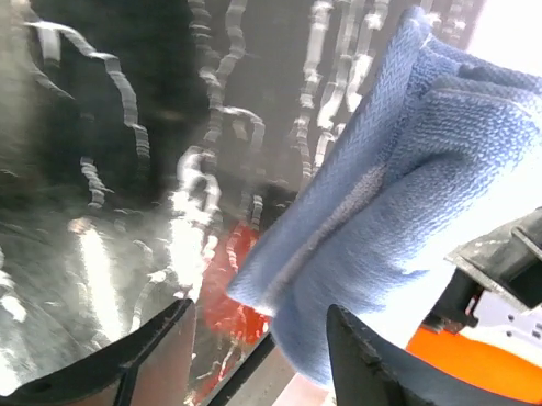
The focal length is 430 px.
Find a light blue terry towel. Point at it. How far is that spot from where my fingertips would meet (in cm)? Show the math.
Where the fingertips would meet: at (259, 312), depth: about 14.9 cm
Light blue terry towel: at (459, 143), depth: about 12.1 cm
Forward = object depth - fingertip depth = 12.1 - 14.9 = -2.8 cm
Right of the fingertips: about 5.7 cm
Down from the fingertips: about -5.1 cm
Straight-line distance = sqrt(forward^2 + right^2 + down^2) = sqrt((-2.8)^2 + 5.7^2 + (-5.1)^2) = 8.1 cm
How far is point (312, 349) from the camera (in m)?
0.16
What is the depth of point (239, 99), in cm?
18.8
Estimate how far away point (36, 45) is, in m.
0.10
